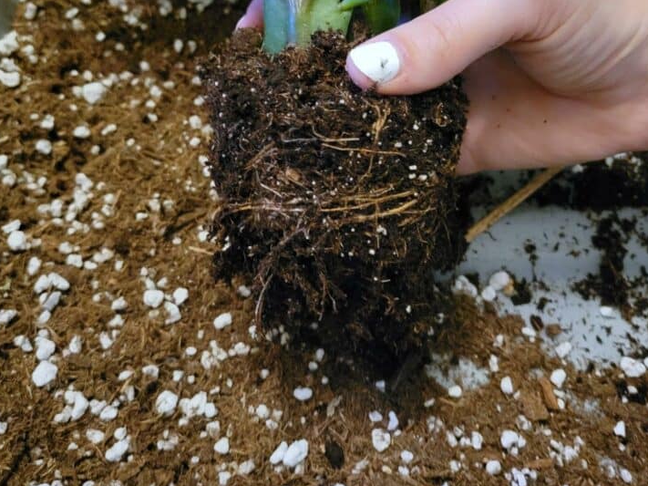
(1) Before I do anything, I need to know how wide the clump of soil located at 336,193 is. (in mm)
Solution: 85 mm wide.
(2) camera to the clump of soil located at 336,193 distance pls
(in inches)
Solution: The clump of soil located at 336,193 sits about 10.5 in away.
